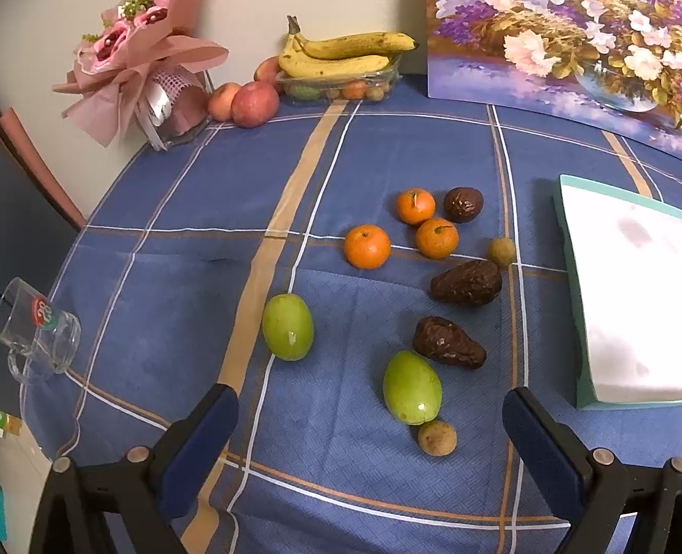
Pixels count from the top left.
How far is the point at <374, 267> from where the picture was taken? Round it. Approx. 11 in
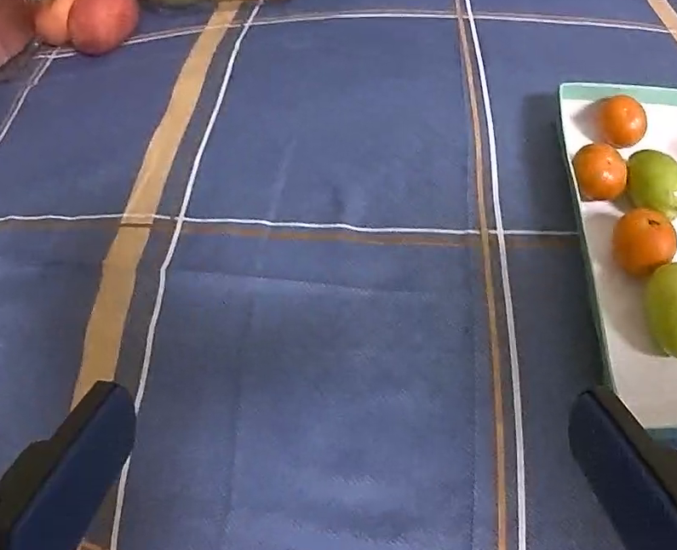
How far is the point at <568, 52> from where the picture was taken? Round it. Approx. 15 in
